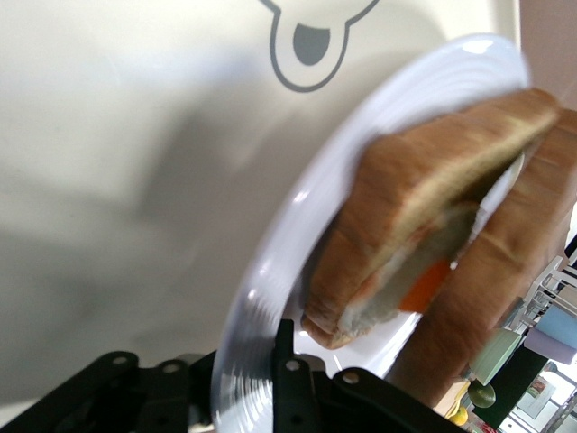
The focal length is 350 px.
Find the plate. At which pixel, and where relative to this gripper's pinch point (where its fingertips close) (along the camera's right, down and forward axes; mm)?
(270,271), offset (4, -48, -64)

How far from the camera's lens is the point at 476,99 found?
13.2cm

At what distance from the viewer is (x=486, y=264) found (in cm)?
13.0

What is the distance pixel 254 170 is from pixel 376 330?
12.5cm

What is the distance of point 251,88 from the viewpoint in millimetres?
117

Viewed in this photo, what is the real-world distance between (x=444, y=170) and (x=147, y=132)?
87 millimetres

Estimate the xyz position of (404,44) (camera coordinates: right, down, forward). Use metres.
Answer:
(0.050, -0.078, 0.153)

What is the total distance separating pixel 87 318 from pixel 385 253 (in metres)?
0.102

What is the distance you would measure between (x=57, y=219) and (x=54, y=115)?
0.029 metres

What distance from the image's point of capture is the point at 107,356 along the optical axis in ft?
0.352

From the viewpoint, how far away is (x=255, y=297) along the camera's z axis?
0.331 ft

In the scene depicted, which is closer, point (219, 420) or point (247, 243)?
point (219, 420)

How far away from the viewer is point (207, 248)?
137 mm

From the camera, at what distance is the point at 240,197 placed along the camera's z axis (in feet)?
0.444

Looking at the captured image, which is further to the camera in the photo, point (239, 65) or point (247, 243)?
point (247, 243)

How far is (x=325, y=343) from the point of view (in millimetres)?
144

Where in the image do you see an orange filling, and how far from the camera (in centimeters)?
[424, 290], 15.8 centimeters

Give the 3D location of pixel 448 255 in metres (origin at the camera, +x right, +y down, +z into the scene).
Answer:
(0.069, 0.016, 0.153)

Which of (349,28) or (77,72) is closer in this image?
(77,72)
